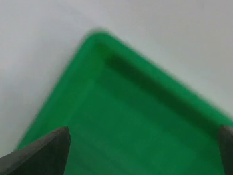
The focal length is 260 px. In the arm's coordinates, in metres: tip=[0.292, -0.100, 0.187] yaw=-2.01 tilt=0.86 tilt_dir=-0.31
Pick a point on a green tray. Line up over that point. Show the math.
Green tray: pixel (133, 150)
Spot straight below the gripper: (170, 100)
Gap right in the picture ≈ -0.046 m
Gap up in the picture ≈ -0.066 m
Picture right, in the arm's axes = (cos(yaw), sin(yaw)) = (cos(-2.01), sin(-2.01)) = (-0.425, -0.905)
Picture up, in the arm's axes = (-sin(yaw), cos(yaw)) = (0.905, -0.425)
Move = gap right × picture right + gap up × picture up = -0.046 × (-0.425, -0.905) + (-0.066) × (0.905, -0.425) = (-0.040, 0.070) m
Goal = tip + move = (0.292, -0.100) + (-0.040, 0.070) = (0.252, -0.030) m
Length of the move = √((-0.040)² + 0.070²) = 0.081 m
Already lined up (within 0.02 m)? 0.081 ≥ 0.02, so no
